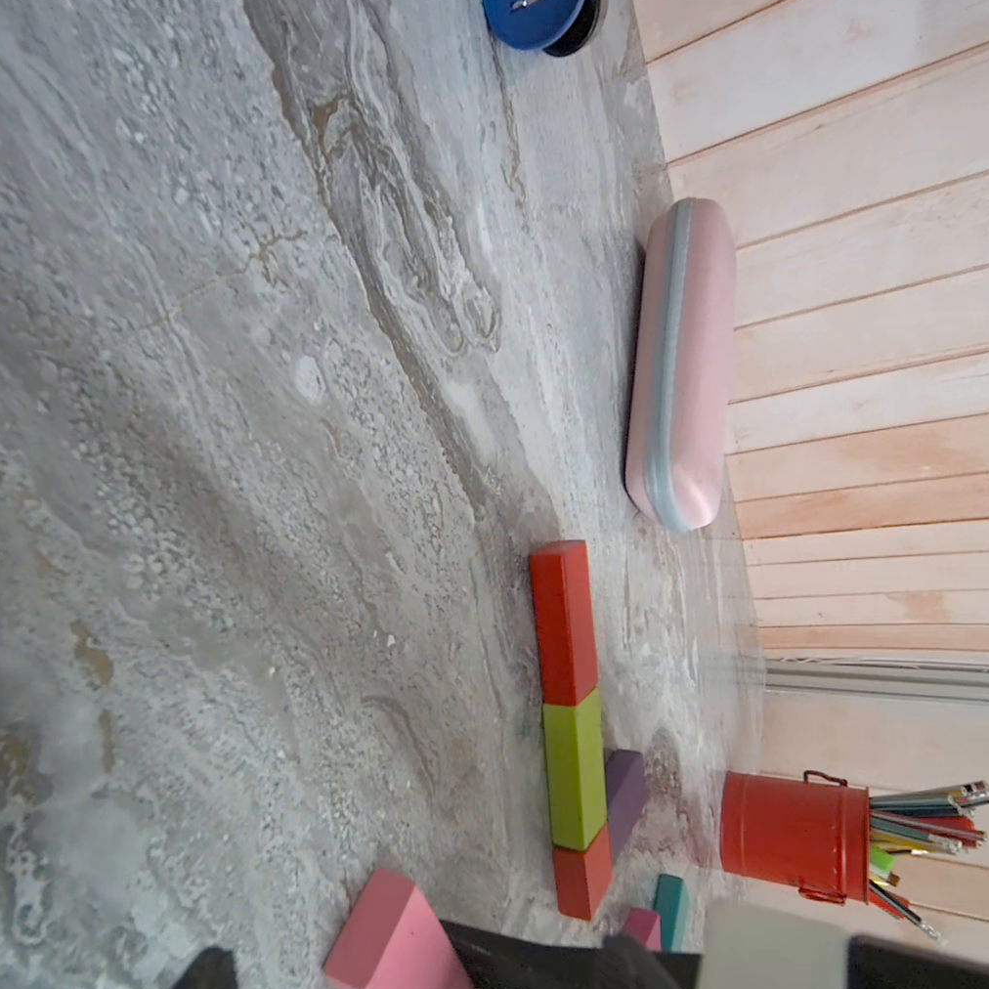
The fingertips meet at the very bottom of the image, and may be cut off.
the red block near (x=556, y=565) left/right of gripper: right
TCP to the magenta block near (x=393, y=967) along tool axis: 2 inches
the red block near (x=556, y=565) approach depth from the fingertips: 7 inches
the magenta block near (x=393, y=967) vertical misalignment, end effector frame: down 3 inches
